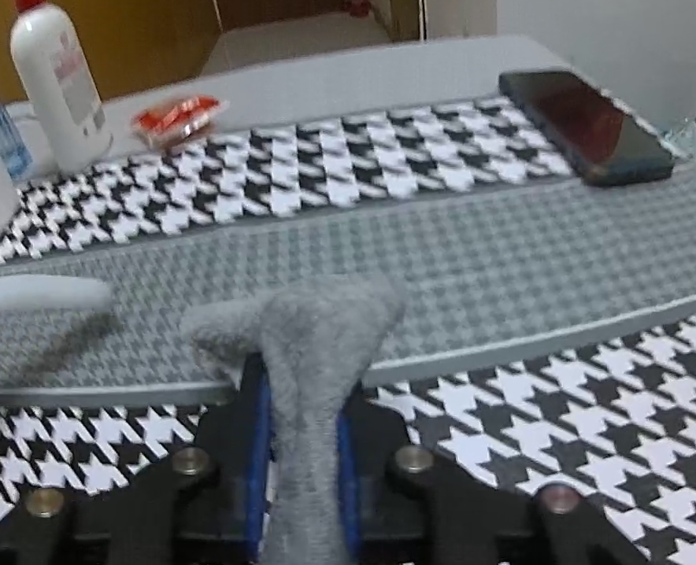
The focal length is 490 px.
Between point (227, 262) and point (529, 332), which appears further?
point (227, 262)

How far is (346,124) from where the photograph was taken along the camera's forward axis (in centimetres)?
35.6

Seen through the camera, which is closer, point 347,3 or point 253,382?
point 253,382

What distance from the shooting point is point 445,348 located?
0.663ft

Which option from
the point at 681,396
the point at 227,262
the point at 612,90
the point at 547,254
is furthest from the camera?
the point at 612,90

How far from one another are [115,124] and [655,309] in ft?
1.564

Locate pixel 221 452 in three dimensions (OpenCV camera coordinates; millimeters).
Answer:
(-23, 32, 83)

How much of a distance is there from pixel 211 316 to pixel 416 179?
18.1cm

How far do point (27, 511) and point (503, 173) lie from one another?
294 mm

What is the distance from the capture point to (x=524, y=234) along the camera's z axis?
0.810 feet

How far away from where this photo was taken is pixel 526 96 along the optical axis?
339 millimetres

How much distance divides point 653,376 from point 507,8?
1254 millimetres

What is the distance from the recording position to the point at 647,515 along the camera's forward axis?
0.135 metres

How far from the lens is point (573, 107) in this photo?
0.321m

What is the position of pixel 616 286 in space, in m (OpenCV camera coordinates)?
(0.133, 0.005, 0.213)

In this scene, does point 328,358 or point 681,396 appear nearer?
point 328,358

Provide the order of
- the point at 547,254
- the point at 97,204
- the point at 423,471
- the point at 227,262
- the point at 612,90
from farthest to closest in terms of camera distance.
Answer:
1. the point at 612,90
2. the point at 97,204
3. the point at 227,262
4. the point at 547,254
5. the point at 423,471

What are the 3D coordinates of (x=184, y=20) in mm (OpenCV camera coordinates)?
(-960, -1568, 2470)

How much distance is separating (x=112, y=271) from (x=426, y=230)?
7.21 inches

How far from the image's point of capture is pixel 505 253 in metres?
0.239

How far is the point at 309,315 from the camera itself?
0.104 meters

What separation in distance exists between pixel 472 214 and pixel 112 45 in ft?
5.901

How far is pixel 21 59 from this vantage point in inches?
11.12
